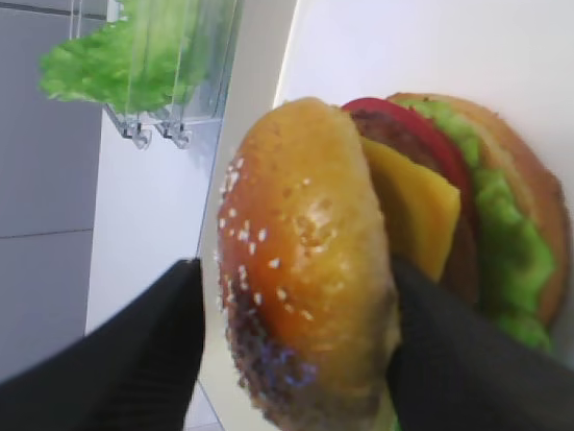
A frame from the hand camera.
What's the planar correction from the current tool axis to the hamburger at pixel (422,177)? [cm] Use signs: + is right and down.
3.3, -2.9
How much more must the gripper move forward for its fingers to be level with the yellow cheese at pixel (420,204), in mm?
10
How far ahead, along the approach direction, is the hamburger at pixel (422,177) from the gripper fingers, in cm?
1.5
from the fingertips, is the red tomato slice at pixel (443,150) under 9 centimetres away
yes
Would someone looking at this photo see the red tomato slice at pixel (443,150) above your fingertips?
yes
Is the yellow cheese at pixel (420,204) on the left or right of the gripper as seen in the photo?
right
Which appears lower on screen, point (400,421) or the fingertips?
point (400,421)
